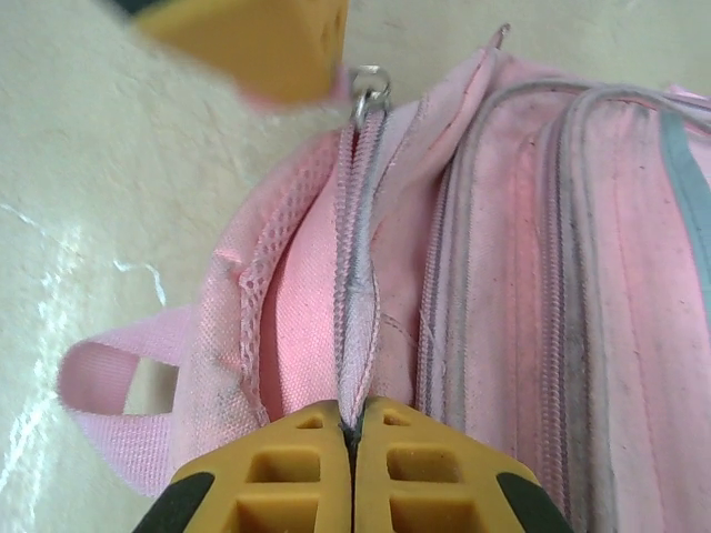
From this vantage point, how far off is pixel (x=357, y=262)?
9.6 cm
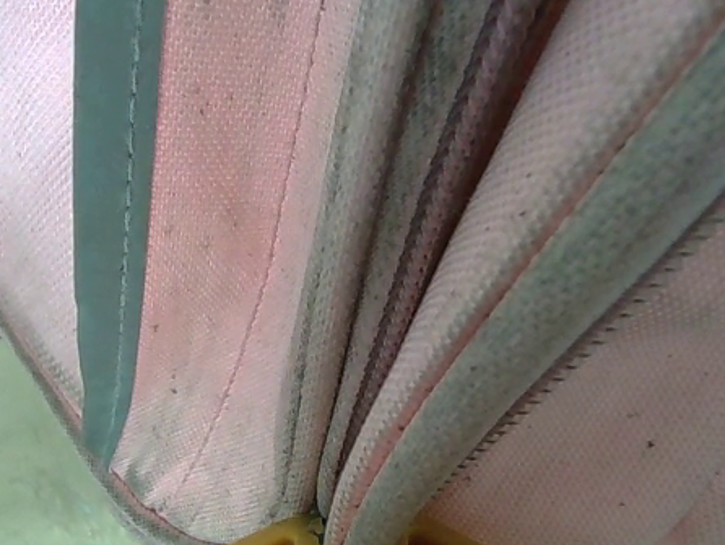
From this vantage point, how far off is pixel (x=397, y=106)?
7.0 cm
